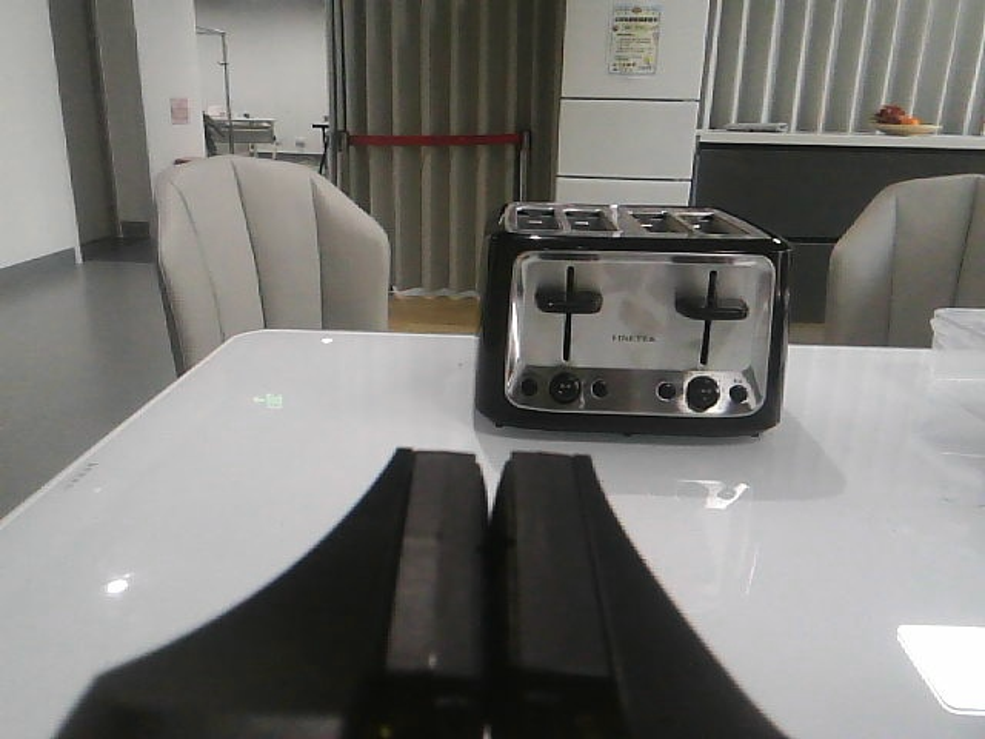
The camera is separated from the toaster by 62.1 cm.
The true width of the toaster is 25.3 cm.
